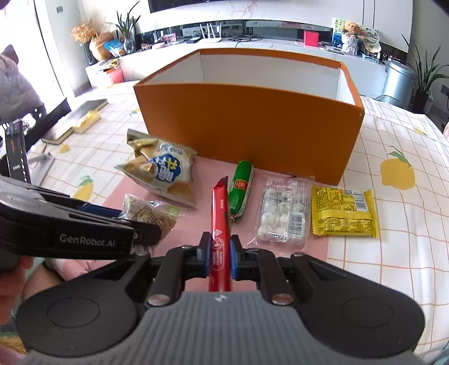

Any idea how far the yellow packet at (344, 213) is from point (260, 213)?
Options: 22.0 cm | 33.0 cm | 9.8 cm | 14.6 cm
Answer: 9.8 cm
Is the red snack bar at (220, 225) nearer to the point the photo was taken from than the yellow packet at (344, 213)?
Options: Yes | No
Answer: Yes
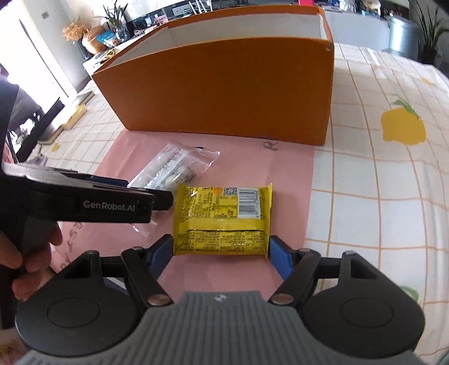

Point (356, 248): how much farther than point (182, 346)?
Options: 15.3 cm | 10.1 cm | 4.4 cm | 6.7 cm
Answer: 10.1 cm
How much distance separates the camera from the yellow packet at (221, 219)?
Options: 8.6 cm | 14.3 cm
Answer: 14.3 cm
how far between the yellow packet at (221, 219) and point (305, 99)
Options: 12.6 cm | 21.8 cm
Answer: 12.6 cm
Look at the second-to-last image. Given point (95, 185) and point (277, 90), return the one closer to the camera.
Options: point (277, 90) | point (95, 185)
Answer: point (277, 90)
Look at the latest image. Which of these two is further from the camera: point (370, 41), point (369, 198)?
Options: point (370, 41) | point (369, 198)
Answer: point (370, 41)
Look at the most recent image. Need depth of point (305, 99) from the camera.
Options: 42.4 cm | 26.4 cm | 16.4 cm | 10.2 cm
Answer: 16.4 cm
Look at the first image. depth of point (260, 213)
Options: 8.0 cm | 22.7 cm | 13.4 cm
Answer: 22.7 cm
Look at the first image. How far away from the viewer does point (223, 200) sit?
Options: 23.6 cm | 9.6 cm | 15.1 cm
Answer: 15.1 cm
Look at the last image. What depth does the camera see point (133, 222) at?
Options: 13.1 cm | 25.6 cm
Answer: 13.1 cm
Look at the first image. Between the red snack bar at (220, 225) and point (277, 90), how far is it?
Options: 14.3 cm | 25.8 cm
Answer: 14.3 cm
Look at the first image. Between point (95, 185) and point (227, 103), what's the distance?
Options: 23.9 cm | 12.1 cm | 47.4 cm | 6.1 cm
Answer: 23.9 cm
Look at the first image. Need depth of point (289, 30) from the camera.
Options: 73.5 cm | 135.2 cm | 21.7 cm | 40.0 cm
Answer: 135.2 cm
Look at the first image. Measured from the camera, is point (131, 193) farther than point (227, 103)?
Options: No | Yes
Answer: Yes
